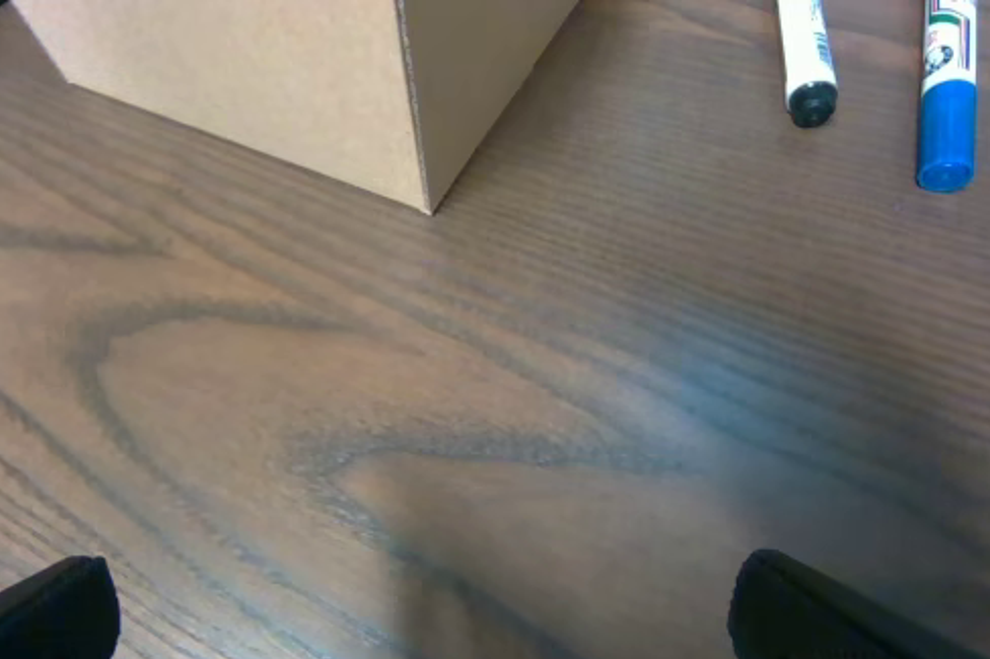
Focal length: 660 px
* **the blue marker at [948, 92] L/R of the gripper:** right
* **the black marker at [804, 49] offset from gripper (L/R) (mm):** right by 140
* **wrist frame vert delta from the tool axis to the black marker at [804, 49] (mm):** up by 76
* **fingers to the blue marker at [948, 92] forward along the gripper's pointing direction (mm):** 170
